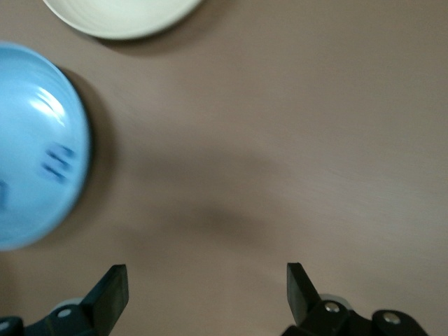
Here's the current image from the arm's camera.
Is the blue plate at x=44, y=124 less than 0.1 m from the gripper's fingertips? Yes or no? No.
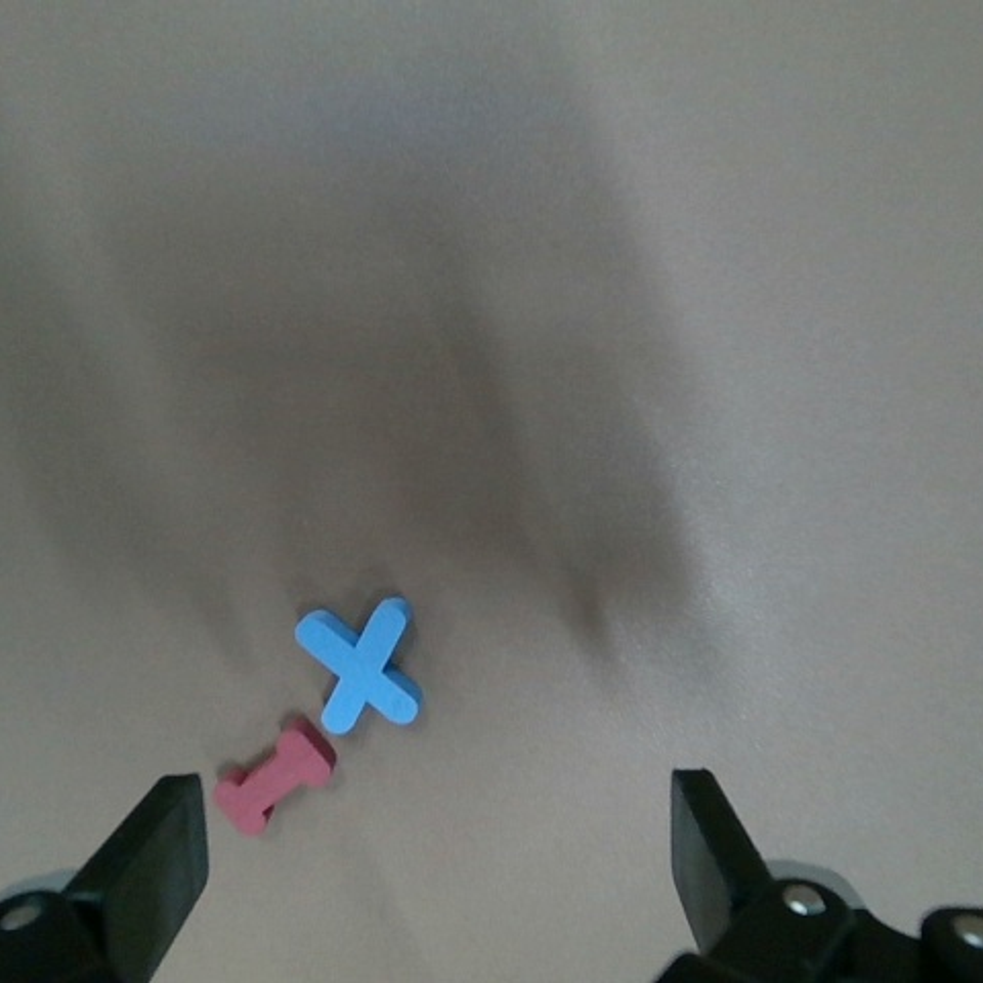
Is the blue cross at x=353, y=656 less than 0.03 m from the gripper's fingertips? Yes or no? No.
